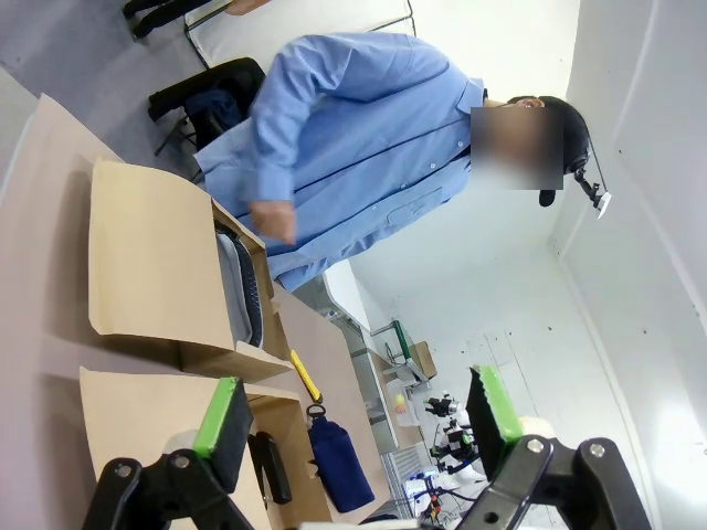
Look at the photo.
Q: Please tell me the depth of the spot at (x=515, y=242) as seen from the camera. Give it in centimeters. No need to be exact.
A: It's 398 cm away.
Q: Camera-to-spot at (x=488, y=276) range in centimeters? No need to be exact.
A: Looks like 412 cm.
Q: How far away does the spot at (x=498, y=289) sit from the point where this was shot in centimeters? No need to be exact.
A: I'd estimate 403 cm.
Q: From where this photo was taken, how far away is the spot at (x=391, y=17) in centimeters? No need to be exact.
A: I'd say 252 cm.
Q: What's the straight distance from the spot at (x=488, y=276) over to the spot at (x=628, y=341) in centimeters? No need to be exact.
A: It's about 164 cm.
Q: Of the spot at (x=462, y=144) and the spot at (x=628, y=341), which sits deeper in the scene?
A: The spot at (x=628, y=341) is deeper.
Q: Checking: how far is the spot at (x=48, y=305) from my camera right now in centimeters? No need to be exact.
A: Approximately 30 cm.
